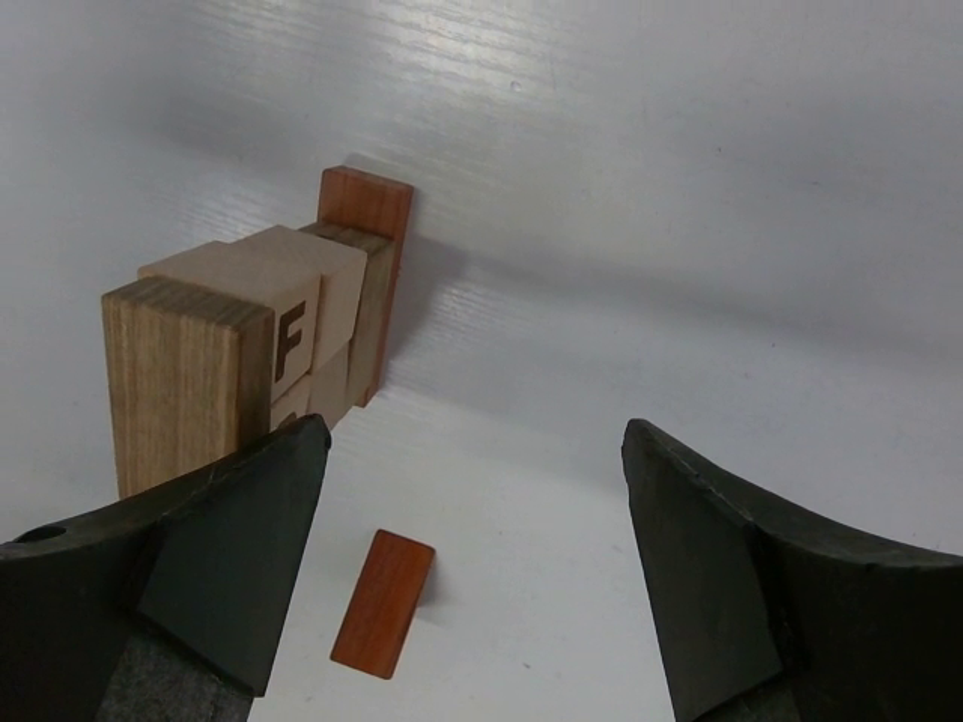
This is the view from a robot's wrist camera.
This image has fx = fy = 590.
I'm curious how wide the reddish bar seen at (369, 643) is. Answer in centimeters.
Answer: 2.8 cm
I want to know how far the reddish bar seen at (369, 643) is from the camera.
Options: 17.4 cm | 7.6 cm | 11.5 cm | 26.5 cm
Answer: 26.5 cm
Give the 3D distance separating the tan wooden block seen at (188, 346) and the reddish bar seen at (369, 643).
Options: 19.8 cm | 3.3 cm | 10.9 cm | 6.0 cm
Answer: 19.8 cm
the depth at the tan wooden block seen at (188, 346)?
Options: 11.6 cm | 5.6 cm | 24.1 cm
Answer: 11.6 cm
